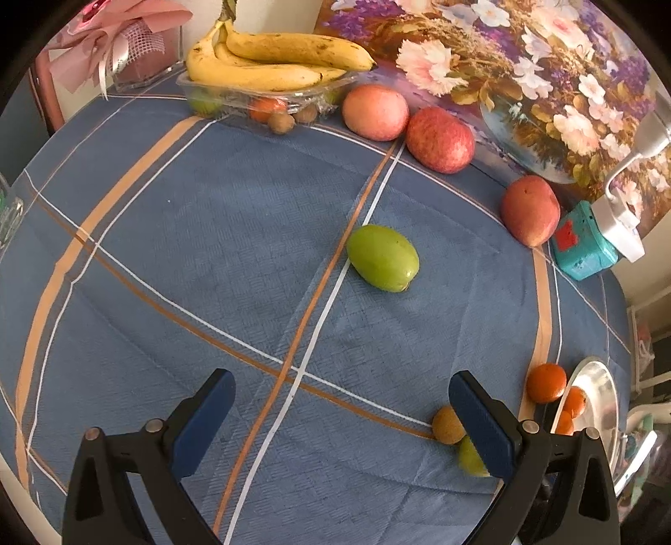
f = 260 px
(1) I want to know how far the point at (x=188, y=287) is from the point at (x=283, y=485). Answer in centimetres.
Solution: About 13.8 cm.
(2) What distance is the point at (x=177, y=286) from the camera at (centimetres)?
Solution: About 14.7 cm.
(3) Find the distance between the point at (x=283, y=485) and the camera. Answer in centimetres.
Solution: About 12.0 cm.
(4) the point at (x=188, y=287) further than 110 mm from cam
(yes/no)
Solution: Yes.
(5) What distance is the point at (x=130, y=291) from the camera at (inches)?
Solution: About 5.4 in.
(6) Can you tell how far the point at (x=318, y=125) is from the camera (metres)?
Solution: About 0.230 m.
